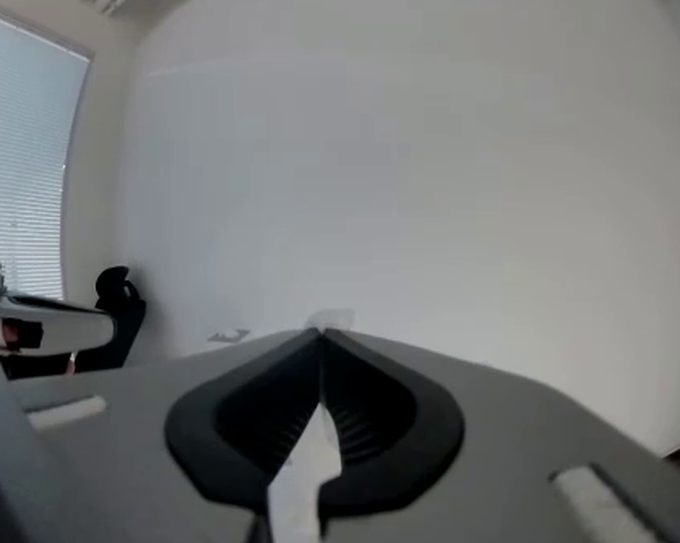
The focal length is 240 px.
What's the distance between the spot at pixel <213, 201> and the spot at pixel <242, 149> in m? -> 0.222
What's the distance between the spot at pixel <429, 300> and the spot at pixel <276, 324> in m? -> 0.465
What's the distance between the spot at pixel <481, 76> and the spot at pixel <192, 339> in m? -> 1.348
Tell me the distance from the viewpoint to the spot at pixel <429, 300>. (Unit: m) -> 0.634
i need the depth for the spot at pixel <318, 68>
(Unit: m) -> 0.608
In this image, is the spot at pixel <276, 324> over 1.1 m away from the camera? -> no
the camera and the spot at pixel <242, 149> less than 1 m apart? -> yes
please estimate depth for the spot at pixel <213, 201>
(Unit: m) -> 0.796
